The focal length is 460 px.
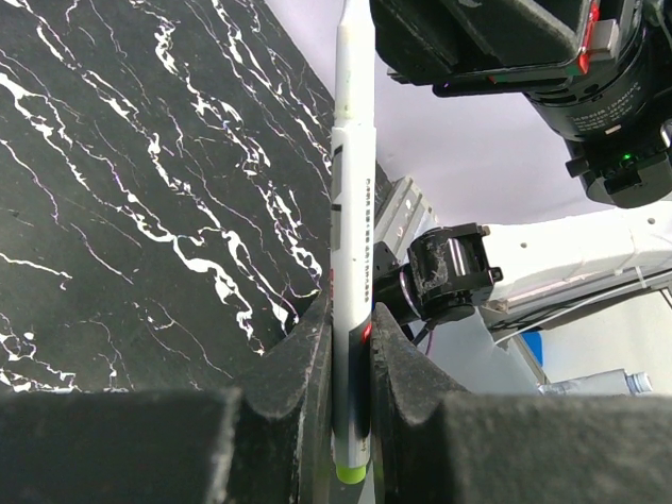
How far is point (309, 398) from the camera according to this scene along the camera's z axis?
0.08 m

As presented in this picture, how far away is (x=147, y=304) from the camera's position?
32.3 centimetres

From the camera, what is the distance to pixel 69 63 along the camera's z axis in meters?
0.35

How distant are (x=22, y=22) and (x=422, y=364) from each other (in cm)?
38.9

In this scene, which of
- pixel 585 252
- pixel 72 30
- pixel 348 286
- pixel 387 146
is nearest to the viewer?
pixel 348 286

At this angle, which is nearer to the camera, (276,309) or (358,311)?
(358,311)

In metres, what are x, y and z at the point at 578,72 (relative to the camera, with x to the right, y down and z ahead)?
(0.072, -0.053, 0.132)

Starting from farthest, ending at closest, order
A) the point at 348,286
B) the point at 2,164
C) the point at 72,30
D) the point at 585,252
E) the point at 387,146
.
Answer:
the point at 387,146, the point at 585,252, the point at 72,30, the point at 2,164, the point at 348,286

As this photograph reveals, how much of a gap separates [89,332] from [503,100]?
573mm

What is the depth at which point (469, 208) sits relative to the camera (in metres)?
0.74

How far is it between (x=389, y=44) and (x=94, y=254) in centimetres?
25.1

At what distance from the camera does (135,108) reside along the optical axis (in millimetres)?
382

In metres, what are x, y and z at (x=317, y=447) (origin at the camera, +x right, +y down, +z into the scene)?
(-0.003, 0.036, 0.085)

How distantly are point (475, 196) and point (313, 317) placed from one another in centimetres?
64.7

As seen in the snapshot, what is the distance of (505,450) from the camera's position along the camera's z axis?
31 millimetres

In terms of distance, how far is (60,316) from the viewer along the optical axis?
278 mm

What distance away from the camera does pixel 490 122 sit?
0.65 metres

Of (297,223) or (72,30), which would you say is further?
(297,223)

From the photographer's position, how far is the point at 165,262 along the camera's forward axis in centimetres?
34.7

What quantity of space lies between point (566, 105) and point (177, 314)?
0.28m

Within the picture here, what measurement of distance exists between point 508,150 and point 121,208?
534mm

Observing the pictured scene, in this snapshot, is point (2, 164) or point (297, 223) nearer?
point (2, 164)

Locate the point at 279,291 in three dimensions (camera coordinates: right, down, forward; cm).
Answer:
(-5.1, 3.6, 42.5)
